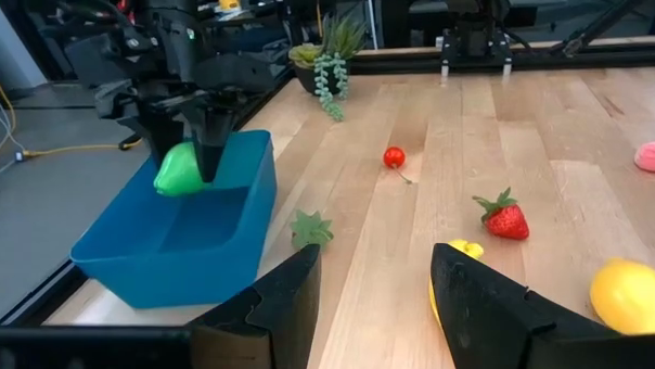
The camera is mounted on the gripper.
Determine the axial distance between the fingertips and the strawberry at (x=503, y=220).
~18 cm
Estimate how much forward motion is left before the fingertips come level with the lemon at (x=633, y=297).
~8 cm
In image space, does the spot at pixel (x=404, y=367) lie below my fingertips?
Yes
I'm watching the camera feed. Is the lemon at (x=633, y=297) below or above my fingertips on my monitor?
Below
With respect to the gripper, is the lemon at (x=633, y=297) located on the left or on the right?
Right
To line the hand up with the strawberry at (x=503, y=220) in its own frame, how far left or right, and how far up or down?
Right: 12 cm / down: 6 cm
